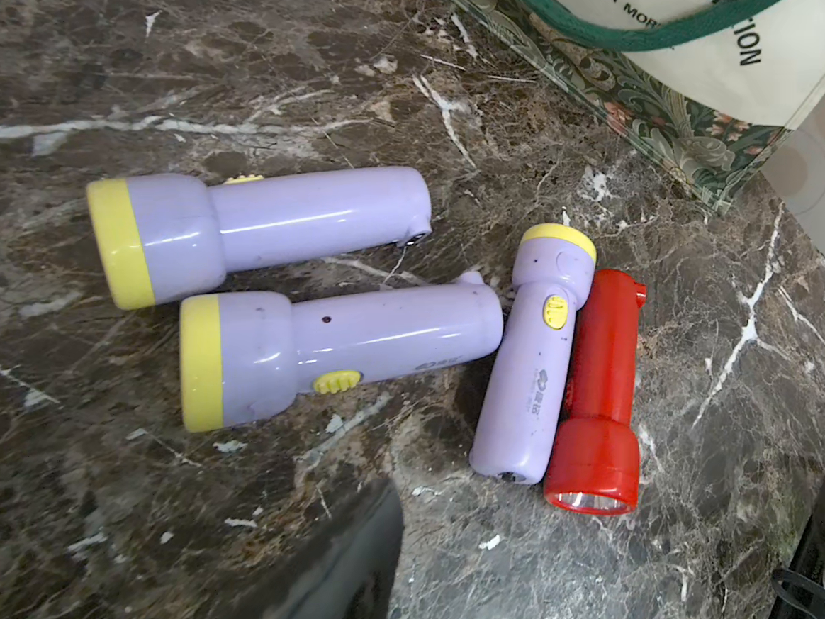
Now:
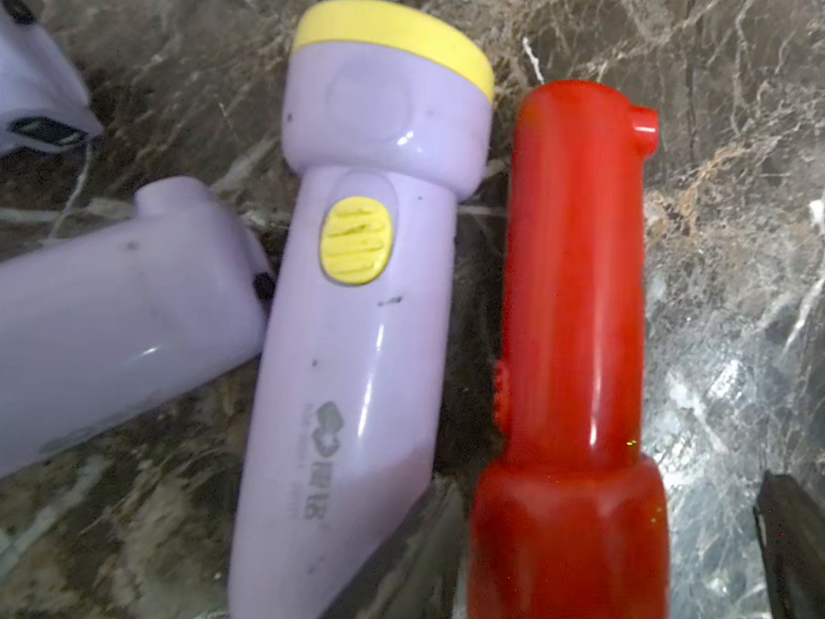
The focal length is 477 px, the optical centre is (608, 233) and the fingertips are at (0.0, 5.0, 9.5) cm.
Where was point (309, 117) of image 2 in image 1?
[547, 263]
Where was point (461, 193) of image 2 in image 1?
[579, 306]
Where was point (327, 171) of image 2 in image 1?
[548, 285]
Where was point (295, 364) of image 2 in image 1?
[531, 353]
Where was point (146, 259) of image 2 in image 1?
[482, 299]
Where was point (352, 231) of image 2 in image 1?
[556, 307]
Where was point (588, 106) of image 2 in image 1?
[619, 281]
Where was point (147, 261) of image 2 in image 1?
[482, 300]
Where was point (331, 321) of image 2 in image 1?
[546, 340]
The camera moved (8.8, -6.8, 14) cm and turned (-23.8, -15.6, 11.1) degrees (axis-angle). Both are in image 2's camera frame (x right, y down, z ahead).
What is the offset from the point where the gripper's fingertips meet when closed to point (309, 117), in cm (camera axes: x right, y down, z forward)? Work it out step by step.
In image 1: (547, 263)
Lens distortion: small
With the camera's turn undone = (547, 263) rotated by (23.8, 15.6, -11.1) degrees = (666, 56)
Parallax in x = 666 - 309 = 357 px
Pixels from centre = 666 - 608 = 58 px
Depth = (focal length * move right - pixels from centre * move ahead) / parallax = (477 * 8.8 - 58 * 14) / 357 = (4197.6 - 812) / 357 = 3385.6 / 357 = 9.5 cm
Right of the camera = (x - centre x) * depth / focal length = (309 - 608) * 9.5 / 477 = -6.0 cm
Down from the camera = (y - centre y) * depth / focal length = (117 - 233) * 9.5 / 477 = -2.3 cm
Offset = (right, down, depth) - fingertips = (-6.0, -2.3, 9.5) - (0.0, 5.0, 9.5) = (-6.0, -7.3, 0.0) cm
If I closed now, would that point be between the fingertips? no
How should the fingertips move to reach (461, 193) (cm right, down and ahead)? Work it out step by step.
In image 1: (579, 306)
Lens distortion: small
With the camera's turn undone = (579, 306) rotated by (23.8, 15.6, -11.1) degrees = (708, 95)
Parallax in x = 708 - 461 = 247 px
Pixels from centre = 708 - 608 = 100 px
Depth = (focal length * move right - pixels from centre * move ahead) / parallax = (477 * 8.8 - 100 * 14) / 247 = (4197.6 - 1400) / 247 = 2797.6 / 247 = 11.3 cm
Right of the camera = (x - centre x) * depth / focal length = (461 - 608) * 11.3 / 477 = -3.5 cm
Down from the camera = (y - centre y) * depth / focal length = (193 - 233) * 11.3 / 477 = -0.9 cm
Offset = (right, down, depth) - fingertips = (-3.5, -0.9, 11.3) - (0.0, 5.0, 9.5) = (-3.5, -5.9, 1.8) cm
If I closed now, would that point be between the fingertips? no
